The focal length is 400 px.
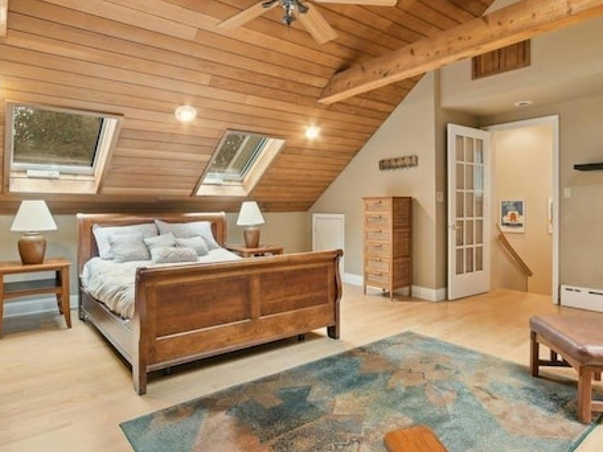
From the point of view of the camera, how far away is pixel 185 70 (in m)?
3.63

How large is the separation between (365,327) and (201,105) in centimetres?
274

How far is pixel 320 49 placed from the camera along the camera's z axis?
389 cm

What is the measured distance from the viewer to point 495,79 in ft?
13.9

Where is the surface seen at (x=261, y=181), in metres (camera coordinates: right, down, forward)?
(-0.55, -0.63, 5.66)

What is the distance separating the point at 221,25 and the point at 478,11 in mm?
3095

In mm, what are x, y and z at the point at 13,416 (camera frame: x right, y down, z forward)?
(-1616, 1073, 2452)

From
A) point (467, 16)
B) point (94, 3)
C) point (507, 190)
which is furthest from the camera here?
point (507, 190)

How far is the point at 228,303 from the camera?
3.06m

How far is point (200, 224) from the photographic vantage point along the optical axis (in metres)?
5.20

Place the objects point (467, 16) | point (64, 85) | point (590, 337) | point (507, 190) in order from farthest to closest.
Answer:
point (507, 190)
point (467, 16)
point (64, 85)
point (590, 337)

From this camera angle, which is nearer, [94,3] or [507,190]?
[94,3]

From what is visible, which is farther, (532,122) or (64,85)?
(532,122)

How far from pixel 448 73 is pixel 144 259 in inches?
160

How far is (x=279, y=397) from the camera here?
2572 mm

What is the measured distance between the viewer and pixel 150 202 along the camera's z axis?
17.3 feet

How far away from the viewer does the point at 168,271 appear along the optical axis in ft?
8.97

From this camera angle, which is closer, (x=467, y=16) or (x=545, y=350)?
(x=545, y=350)

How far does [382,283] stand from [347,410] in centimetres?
276

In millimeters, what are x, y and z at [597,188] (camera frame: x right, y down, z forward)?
(3249, -416, 4221)

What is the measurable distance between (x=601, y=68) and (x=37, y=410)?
5.02m

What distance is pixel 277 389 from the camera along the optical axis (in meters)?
2.68

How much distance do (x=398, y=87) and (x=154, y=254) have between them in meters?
3.44
